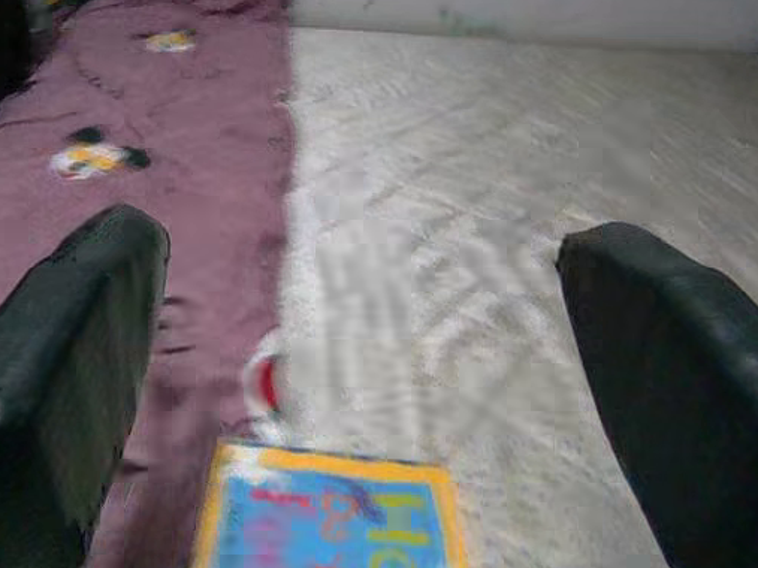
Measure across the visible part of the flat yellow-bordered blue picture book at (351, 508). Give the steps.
Actual size ≈ 18.2 cm
Opposite edges: (202, 508), (458, 508)
Size in the image = 458 - 202 = 256 px
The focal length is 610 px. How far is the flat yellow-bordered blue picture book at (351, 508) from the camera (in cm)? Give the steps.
Depth = focal length * actual size / size in the image = 610 * 18.2 / 256 = 43.4 cm
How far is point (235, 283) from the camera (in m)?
0.584
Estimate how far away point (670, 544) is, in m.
0.073
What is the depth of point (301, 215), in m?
0.753
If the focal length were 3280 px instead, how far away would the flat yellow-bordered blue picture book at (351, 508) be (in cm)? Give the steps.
Depth = focal length * actual size / size in the image = 3280 * 18.2 / 256 = 233.2 cm
